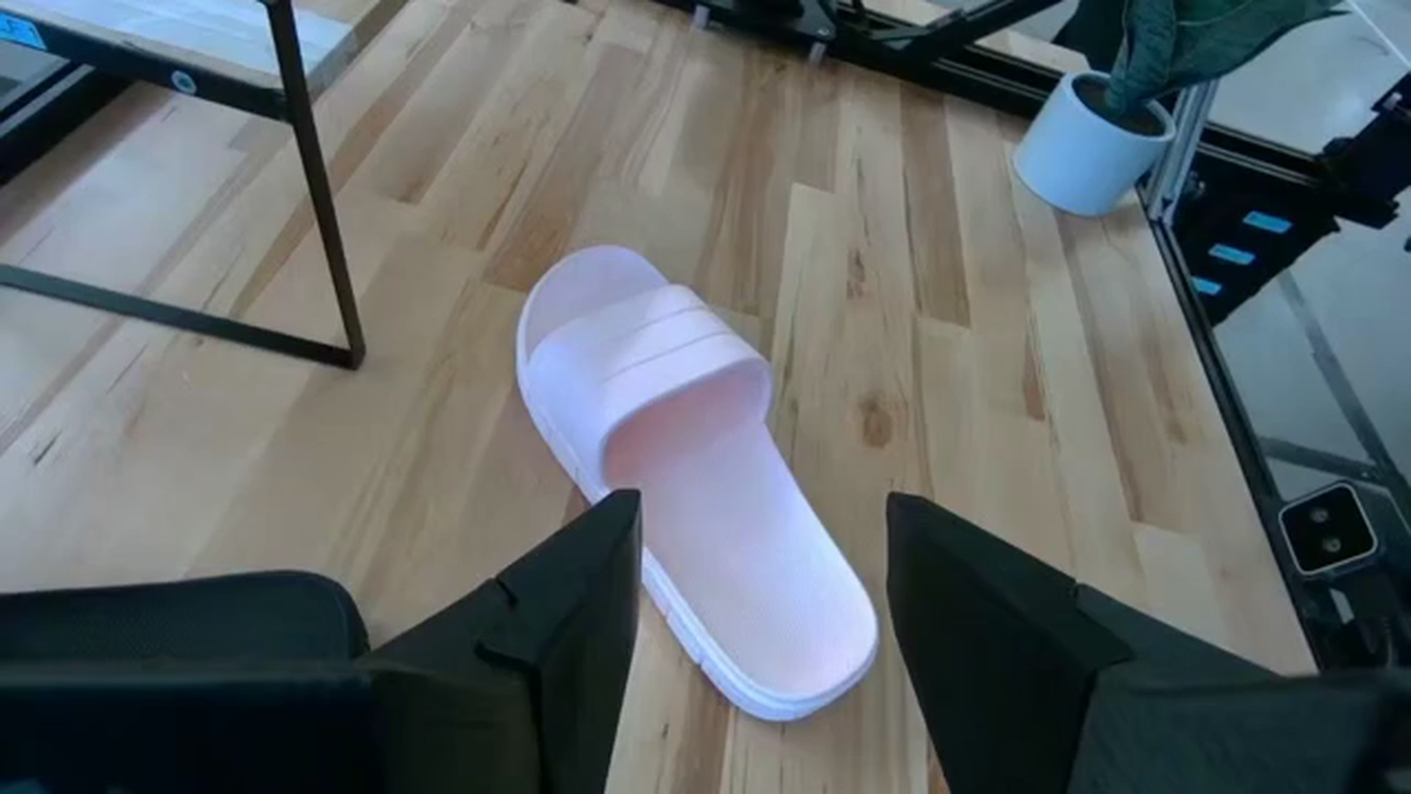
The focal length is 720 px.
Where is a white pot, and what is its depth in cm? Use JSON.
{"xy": [1092, 133], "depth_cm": 55.1}
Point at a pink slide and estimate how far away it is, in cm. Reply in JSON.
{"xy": [695, 473], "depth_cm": 34.4}
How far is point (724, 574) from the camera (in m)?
0.320
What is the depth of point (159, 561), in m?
0.275
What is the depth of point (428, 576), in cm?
29.7
